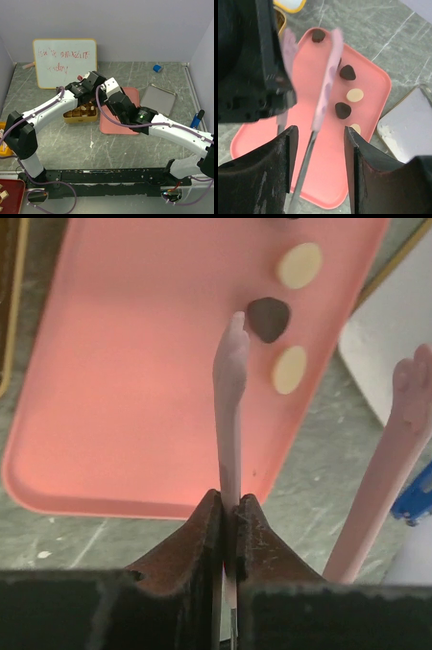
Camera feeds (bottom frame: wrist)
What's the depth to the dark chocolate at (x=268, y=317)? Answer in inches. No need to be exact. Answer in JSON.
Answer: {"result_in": 12}
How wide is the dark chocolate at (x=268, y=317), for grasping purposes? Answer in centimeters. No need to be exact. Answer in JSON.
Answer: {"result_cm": 3}
